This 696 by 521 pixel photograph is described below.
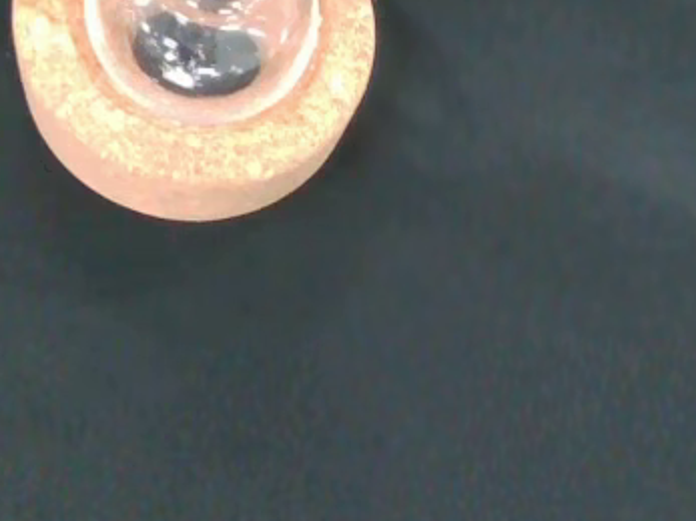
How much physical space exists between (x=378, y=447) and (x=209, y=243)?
0.203 feet

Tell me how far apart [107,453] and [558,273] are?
4.54 inches

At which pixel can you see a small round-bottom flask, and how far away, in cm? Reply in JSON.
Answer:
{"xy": [199, 19], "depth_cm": 25.2}

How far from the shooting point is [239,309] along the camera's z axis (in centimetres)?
29.0

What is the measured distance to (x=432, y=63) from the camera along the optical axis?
0.31 meters

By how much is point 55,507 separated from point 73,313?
0.137 ft

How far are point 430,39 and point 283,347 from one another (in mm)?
89

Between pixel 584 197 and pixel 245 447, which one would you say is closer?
pixel 245 447

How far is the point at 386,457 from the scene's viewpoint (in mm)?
289

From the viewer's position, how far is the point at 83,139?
0.26 m

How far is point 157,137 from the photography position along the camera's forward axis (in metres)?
0.27

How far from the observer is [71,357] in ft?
0.92

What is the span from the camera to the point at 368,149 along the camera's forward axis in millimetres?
304

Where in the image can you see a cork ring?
(193, 135)

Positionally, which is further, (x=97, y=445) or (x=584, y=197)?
(x=584, y=197)

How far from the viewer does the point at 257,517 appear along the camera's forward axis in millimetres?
281

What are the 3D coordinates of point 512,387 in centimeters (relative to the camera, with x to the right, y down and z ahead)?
(4.0, 3.1, 29.8)

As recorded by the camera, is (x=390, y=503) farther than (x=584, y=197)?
No

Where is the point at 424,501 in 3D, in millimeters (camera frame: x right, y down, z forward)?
(18, 56, 288)
